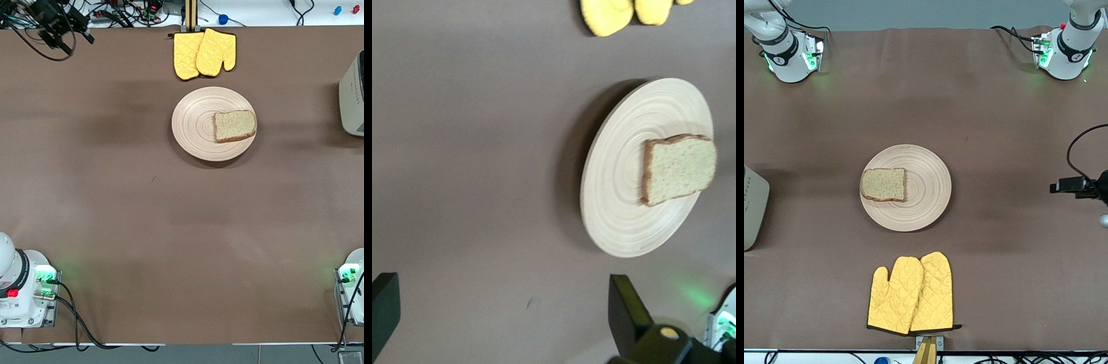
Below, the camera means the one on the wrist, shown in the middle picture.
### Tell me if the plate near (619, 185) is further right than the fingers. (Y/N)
Y.

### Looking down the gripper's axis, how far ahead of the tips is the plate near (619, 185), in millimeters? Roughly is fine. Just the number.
417

